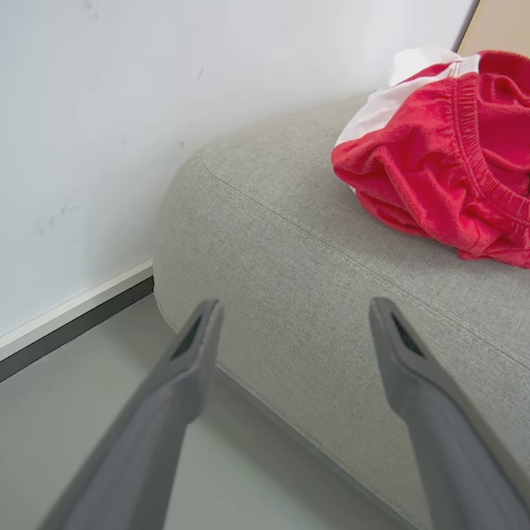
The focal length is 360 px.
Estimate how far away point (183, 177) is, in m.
0.387
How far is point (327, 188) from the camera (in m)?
0.348
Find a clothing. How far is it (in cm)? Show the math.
Pixel: (456, 168)
Opposite edges: (432, 237), (529, 60)
Size in pixels = √((529 − 432)² + (237 − 60)²) = 202 px
True size ≈ 14.4 cm
Depth = focal length × true size / size in pixels = 360 × 14.4 / 202 = 25.7 cm
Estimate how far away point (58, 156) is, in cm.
38.6
